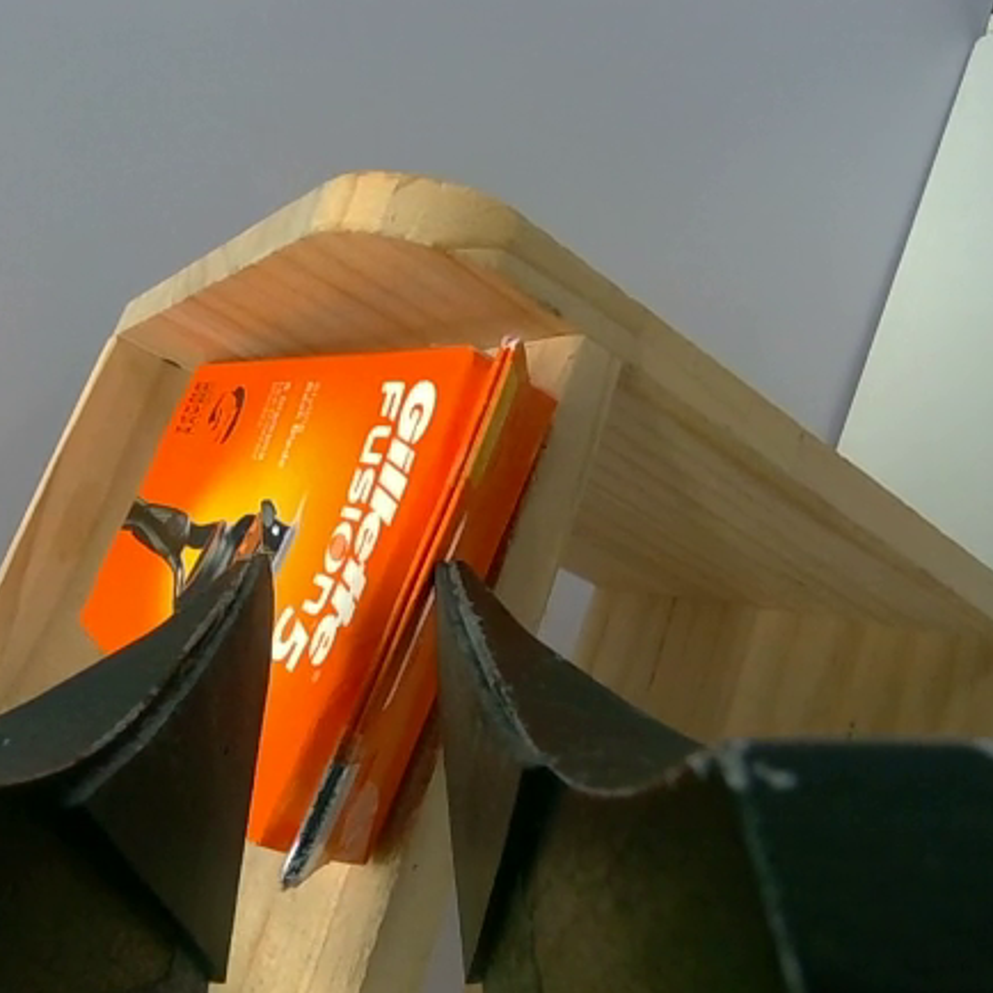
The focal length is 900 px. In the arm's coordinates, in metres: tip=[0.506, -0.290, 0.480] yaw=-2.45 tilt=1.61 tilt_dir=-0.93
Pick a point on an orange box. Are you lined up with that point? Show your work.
Orange box: pixel (358, 467)
Spot straight below the gripper: (413, 602)
Gap right in the picture ≈ -0.012 m
Gap up in the picture ≈ 0.039 m
Picture right, in the arm's axes = (cos(yaw), sin(yaw)) = (cos(-2.45), sin(-2.45)) = (-0.770, -0.638)
Picture up, in the arm's axes = (-sin(yaw), cos(yaw)) = (0.638, -0.770)
Move = gap right × picture right + gap up × picture up = -0.012 × (-0.770, -0.638) + 0.039 × (0.638, -0.770) = (0.034, -0.022) m
Target = tip + move = (0.506, -0.290) + (0.034, -0.022) = (0.540, -0.312) m
Distance to move = √(0.034² + (-0.022)²) = 0.040 m
Lined up (within 0.02 m)? 0.040 ≥ 0.02, so no
